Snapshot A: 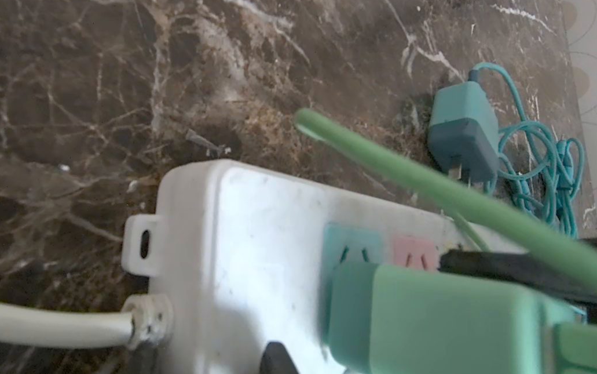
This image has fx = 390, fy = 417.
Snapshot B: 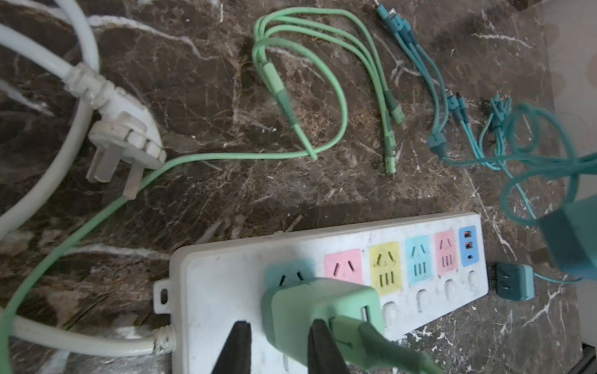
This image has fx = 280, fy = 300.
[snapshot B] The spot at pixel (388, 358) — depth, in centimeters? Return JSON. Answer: {"answer_cm": 9.5}
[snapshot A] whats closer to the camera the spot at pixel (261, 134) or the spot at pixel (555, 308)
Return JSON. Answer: {"answer": "spot at pixel (555, 308)"}
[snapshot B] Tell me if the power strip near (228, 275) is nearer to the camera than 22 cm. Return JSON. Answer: {"answer": true}
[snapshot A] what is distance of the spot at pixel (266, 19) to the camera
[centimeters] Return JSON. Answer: {"answer_cm": 16.0}
